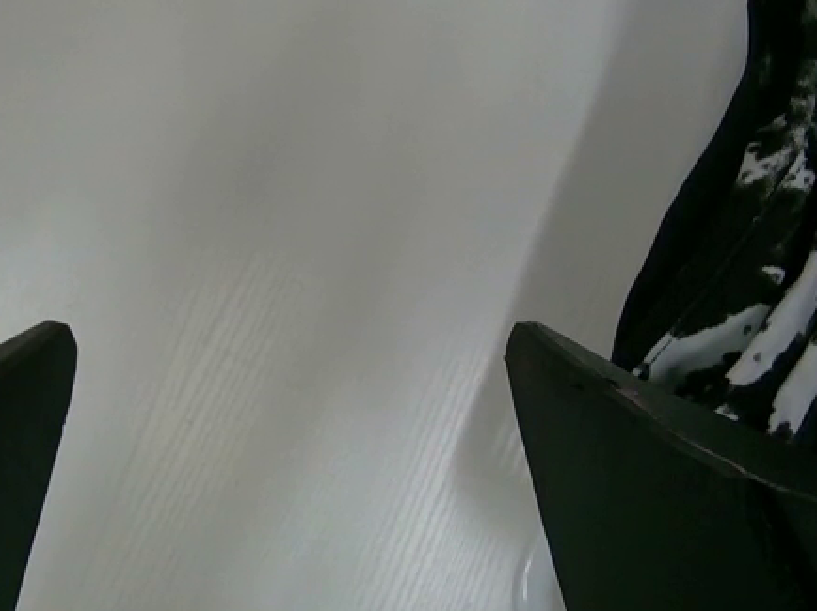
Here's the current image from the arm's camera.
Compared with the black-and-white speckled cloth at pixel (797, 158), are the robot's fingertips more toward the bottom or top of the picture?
bottom
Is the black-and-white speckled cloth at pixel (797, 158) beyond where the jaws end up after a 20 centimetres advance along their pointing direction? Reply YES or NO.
NO
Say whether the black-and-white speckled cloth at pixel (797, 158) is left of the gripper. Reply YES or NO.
NO
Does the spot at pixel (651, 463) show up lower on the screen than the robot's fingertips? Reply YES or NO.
YES
